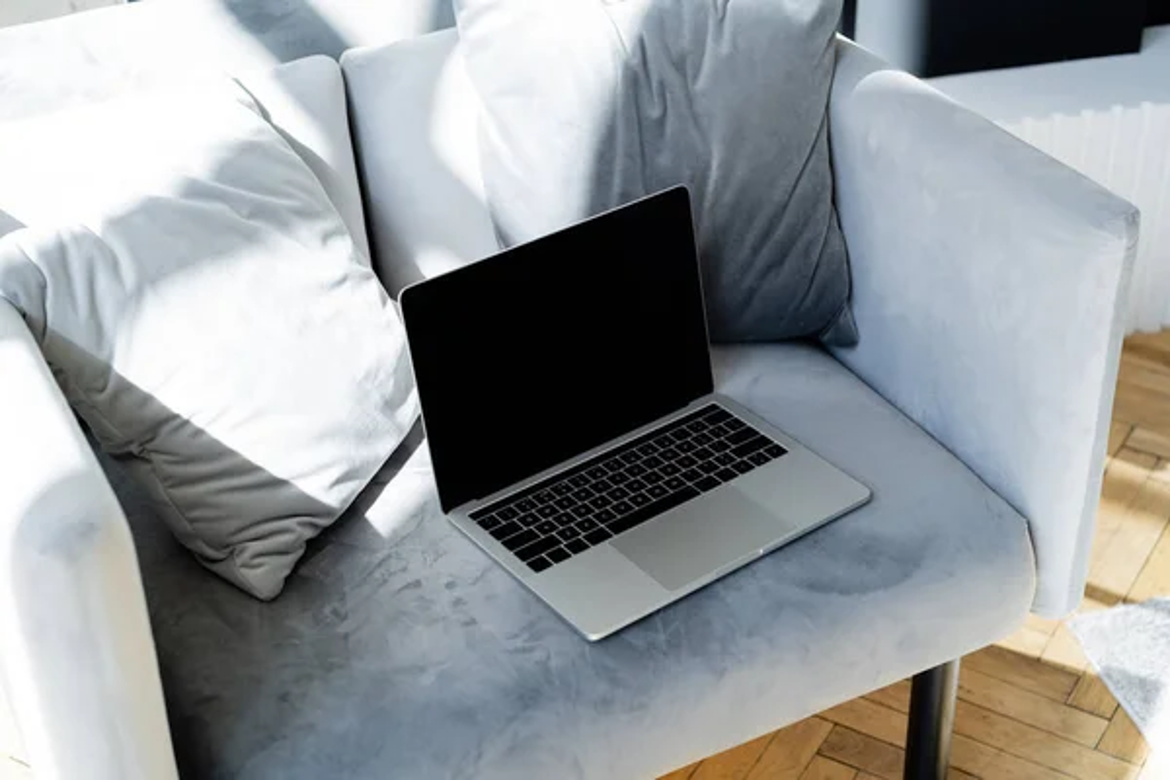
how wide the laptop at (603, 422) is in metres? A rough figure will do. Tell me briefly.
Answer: It's about 0.3 m across.
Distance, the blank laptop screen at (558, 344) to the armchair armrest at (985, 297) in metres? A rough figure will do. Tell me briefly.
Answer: It comes to 0.4 m.
